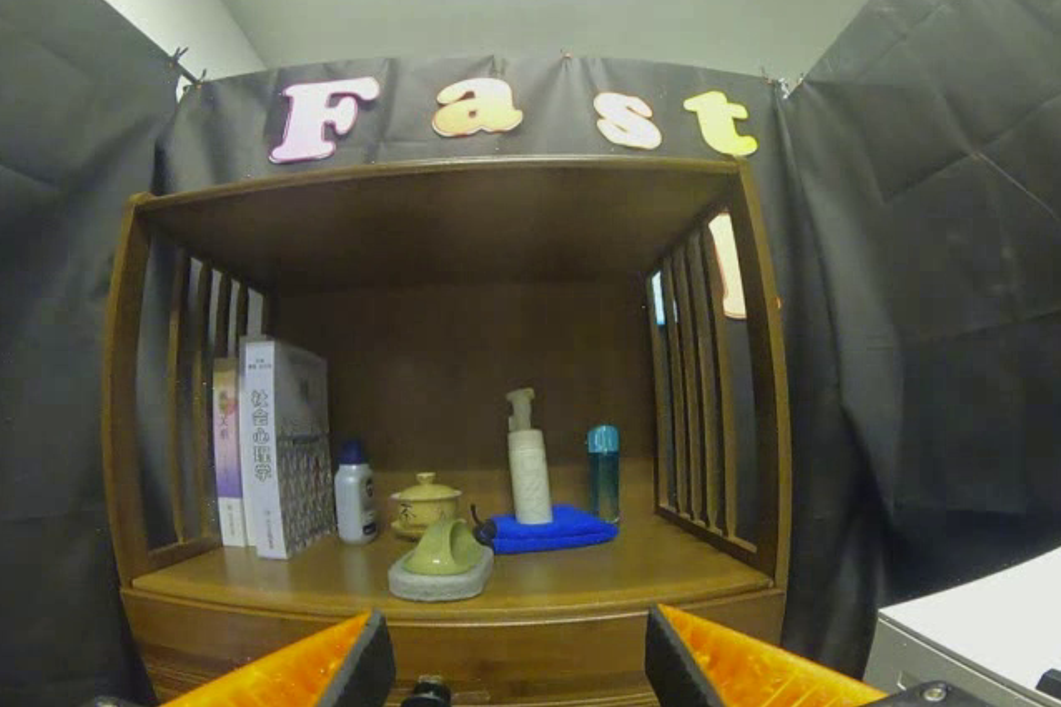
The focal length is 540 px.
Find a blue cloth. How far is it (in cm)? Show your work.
Location: (579, 528)
Edge pixels: (496, 533), (604, 521)
Size in pixels = √((604 − 496)² + (533 − 521)²) = 109 px
True size ≈ 11.3 cm
Depth = focal length × true size ÷ size in pixels = 540 × 11.3 ÷ 109 = 56.0 cm
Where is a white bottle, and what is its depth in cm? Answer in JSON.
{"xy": [528, 441], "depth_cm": 61.9}
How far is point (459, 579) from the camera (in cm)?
37.7
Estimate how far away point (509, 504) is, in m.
0.69
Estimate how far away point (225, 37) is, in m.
1.54
